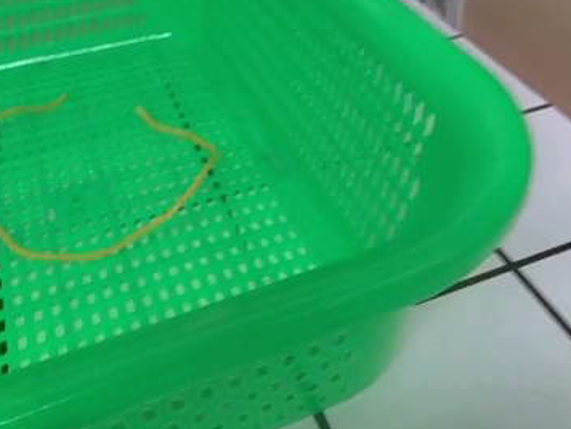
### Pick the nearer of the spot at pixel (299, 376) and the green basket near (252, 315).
the green basket near (252, 315)

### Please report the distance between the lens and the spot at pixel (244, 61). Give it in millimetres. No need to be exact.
362 millimeters

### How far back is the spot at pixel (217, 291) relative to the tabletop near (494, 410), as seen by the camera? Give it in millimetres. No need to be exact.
50 millimeters

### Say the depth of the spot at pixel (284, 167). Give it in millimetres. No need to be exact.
307 millimeters

